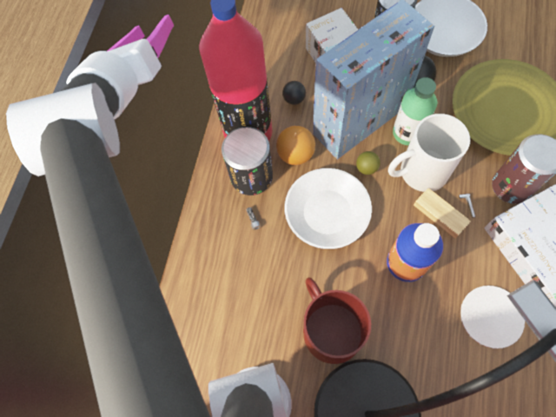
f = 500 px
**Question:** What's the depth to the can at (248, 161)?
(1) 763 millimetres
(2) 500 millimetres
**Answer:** 1

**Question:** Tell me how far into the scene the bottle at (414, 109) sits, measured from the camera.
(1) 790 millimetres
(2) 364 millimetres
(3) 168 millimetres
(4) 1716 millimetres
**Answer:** 1

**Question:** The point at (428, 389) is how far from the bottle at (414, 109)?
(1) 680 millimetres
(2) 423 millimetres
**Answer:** 2

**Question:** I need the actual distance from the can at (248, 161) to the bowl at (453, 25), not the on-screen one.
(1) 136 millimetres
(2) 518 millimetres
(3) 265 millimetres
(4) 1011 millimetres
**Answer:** 2

